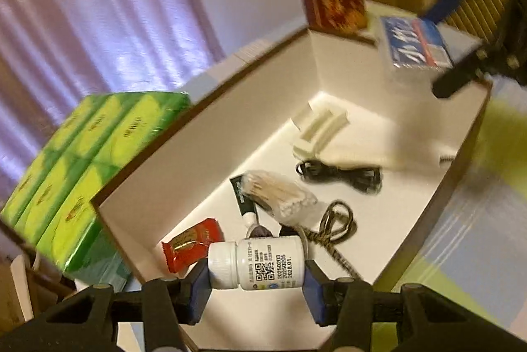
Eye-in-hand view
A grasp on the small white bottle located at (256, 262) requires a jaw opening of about 1 inch.
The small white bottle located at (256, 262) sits 5 inches from the camera.
